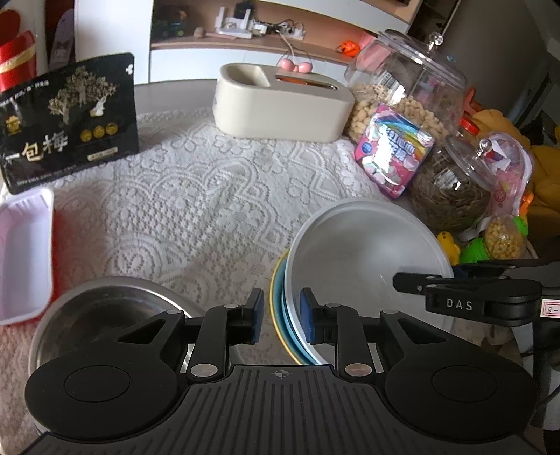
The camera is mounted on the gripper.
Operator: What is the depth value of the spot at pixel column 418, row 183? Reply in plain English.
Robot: As far as I can tell, the spot at pixel column 418, row 183 is 40.5 cm from the camera.
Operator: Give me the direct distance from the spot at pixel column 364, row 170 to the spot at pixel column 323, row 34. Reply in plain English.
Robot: As the crow flies, the spot at pixel column 364, row 170 to the spot at pixel column 323, row 34 is 182.8 cm.
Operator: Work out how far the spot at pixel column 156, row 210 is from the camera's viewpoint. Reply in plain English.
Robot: In this image, the depth of the spot at pixel column 156, row 210 is roughly 30.0 cm.
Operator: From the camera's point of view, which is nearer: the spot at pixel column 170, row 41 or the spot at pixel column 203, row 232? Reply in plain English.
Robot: Measured from the camera, the closer of the spot at pixel column 170, row 41 and the spot at pixel column 203, row 232 is the spot at pixel column 203, row 232.
